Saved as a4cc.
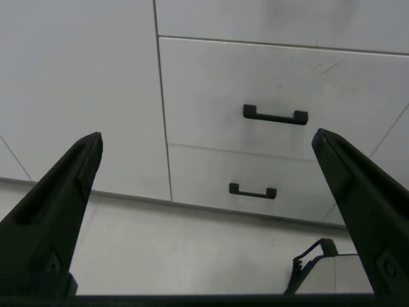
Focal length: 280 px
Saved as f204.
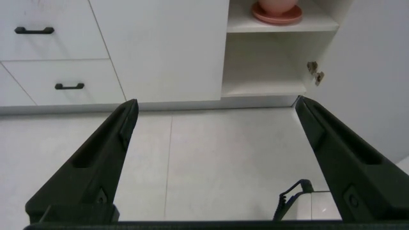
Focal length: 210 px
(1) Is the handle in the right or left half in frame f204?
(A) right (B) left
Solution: (B) left
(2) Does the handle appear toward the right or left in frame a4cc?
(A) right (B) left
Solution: (A) right
